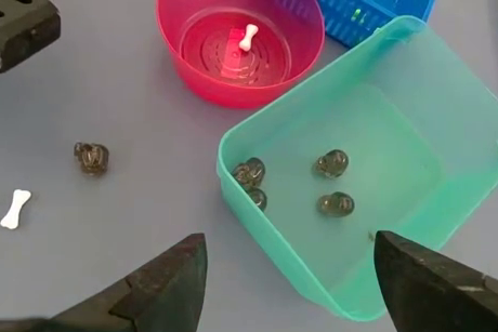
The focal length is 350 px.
(1) Along the line the hand is pointing, how far ahead of the fingertips does the small dark trinket at (90,151) lie (millimeters)?
Solution: 126 millimeters
(2) Along the line the hand is pointing, how far ahead of the fingertips does the teal bin at (396,106) lie (millimeters)?
Solution: 209 millimeters
(3) Along the line the hand is pointing, how far ahead of the fingertips does the white bone at (251,28) lie (millimeters)?
Solution: 217 millimeters
(4) Would the gripper have to move left or right to meet the small dark trinket at (90,151)?
Solution: left
(5) Is the white bone at (251,28) on the gripper's right or left side?
Solution: left
(6) What left/right and up/down correction puts the teal bin at (396,106) dead ahead of the jaws (millimeters)?
Solution: 110 millimeters right; 21 millimeters up
